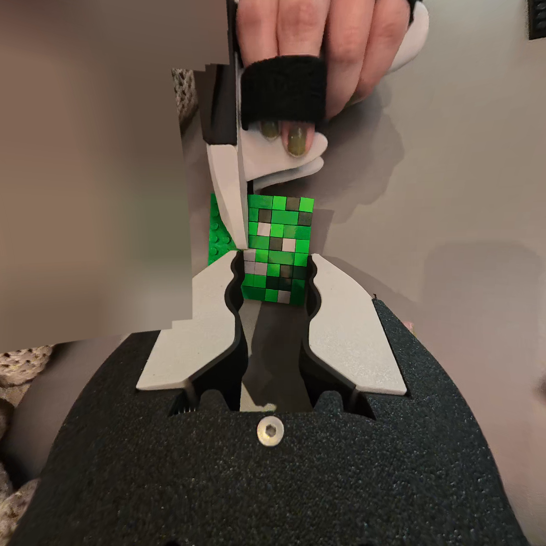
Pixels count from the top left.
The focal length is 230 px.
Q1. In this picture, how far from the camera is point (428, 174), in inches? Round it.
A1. ~6 inches

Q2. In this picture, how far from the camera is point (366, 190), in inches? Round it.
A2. ~6 inches

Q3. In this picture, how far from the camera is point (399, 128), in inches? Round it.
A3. ~6 inches

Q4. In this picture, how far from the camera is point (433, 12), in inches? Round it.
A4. ~7 inches

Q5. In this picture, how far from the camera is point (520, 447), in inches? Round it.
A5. ~4 inches

